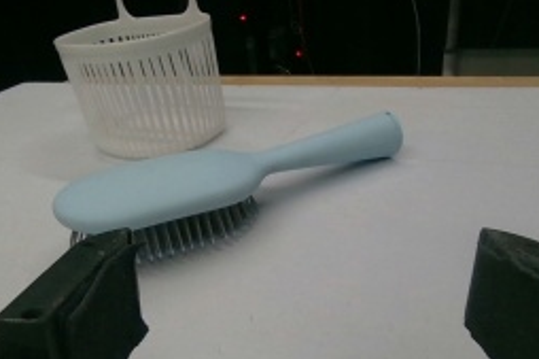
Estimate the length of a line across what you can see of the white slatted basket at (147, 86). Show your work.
Real size ~ 11.7 cm
Edges: (71, 85), (215, 59)
Size in pixels = sqrt((215 - 71)**2 + (85 - 59)**2) = 146 px
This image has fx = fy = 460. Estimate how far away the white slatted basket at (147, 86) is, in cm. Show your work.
Depth = focal length * real size / size in pixels = 460 * 11.7 / 146 = 36.9 cm
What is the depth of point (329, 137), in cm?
29.8
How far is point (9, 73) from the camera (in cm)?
101.6
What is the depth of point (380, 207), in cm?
27.4
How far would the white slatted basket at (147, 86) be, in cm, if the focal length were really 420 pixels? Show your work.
Depth = focal length * real size / size in pixels = 420 * 11.7 / 146 = 33.7 cm
